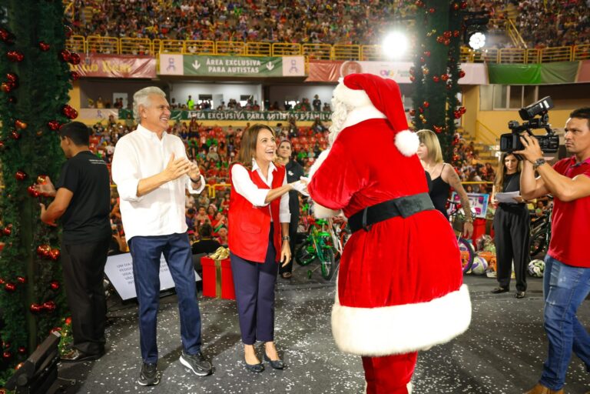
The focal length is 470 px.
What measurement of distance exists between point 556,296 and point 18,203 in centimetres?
360

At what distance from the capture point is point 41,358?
254 centimetres

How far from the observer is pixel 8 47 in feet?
10.5

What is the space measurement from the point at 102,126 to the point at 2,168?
47.7ft

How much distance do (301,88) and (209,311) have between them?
66.3 ft

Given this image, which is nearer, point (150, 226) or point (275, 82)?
point (150, 226)

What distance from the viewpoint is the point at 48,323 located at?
3.68m

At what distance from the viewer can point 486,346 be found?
365 centimetres

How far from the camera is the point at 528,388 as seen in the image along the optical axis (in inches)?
116

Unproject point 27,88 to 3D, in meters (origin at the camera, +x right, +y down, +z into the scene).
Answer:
(-1.90, -0.77, 3.32)

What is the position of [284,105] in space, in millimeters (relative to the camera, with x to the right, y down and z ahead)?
(-499, -4384, 22547)

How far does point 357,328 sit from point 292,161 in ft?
14.2

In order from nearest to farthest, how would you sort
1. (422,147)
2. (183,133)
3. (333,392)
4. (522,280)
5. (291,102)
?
(333,392)
(422,147)
(522,280)
(183,133)
(291,102)

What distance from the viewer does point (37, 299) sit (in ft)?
11.7

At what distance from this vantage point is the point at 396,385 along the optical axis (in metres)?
1.94

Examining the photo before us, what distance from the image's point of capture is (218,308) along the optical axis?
15.4 ft

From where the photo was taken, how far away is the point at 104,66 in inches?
675

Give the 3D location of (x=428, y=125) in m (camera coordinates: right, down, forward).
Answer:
(1.94, -1.04, 6.82)

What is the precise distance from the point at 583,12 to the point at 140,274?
23160 mm

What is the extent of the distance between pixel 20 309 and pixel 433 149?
364 centimetres

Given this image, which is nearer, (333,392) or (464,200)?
(333,392)

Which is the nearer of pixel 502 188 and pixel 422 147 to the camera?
pixel 422 147

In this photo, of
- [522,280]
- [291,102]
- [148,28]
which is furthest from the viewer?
[291,102]
